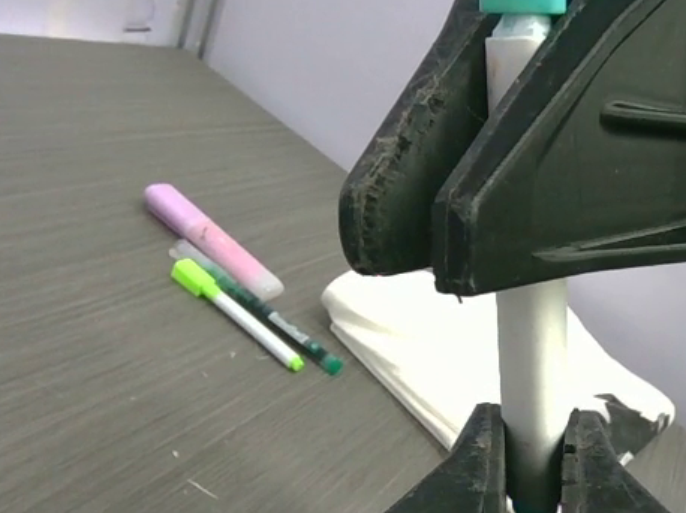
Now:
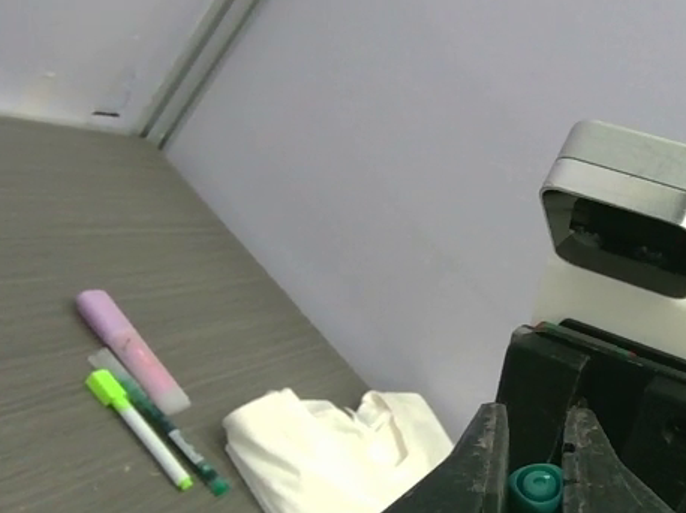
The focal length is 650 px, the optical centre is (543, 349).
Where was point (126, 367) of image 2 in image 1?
[209, 255]
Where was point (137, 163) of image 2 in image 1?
[179, 72]
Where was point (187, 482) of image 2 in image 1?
[298, 362]
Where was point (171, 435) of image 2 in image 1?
[271, 318]
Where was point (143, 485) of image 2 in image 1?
[253, 369]
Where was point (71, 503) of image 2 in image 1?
[181, 390]
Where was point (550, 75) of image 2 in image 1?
out of view
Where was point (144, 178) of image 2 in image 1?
[189, 85]
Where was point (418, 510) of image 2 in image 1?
on the gripper
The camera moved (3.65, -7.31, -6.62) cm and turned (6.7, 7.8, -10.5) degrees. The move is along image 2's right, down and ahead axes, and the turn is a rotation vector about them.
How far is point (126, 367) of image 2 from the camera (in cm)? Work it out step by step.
Match in image 1: (209, 255)
Lens distortion: small
With the camera's turn undone = (209, 255) rotated by (-6.7, -7.8, 10.5) degrees = (113, 255)
Shift in y = 255 - 367 = -112 px
Pixels from centre = 255 - 349 = -94 px
Depth = (focal length · move down - pixels from centre · move ahead) / shift = (650 · (-7.31) - (-94) · (-6.62)) / (-112) = (-4751.5 - 622.28) / (-112) = -5373.78 / (-112) = 48.0 cm
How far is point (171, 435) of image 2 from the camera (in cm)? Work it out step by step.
Match in image 1: (271, 318)
Lens distortion: small
With the camera's turn undone = (271, 318) rotated by (-6.7, -7.8, 10.5) degrees = (166, 333)
Shift in y = 333 - 435 = -102 px
Pixels from centre = 333 - 349 = -16 px
Depth = (focal length · move down - pixels from centre · move ahead) / shift = (650 · (-7.31) - (-16) · (-6.62)) / (-102) = (-4751.5 - 105.92) / (-102) = -4857.42 / (-102) = 47.6 cm
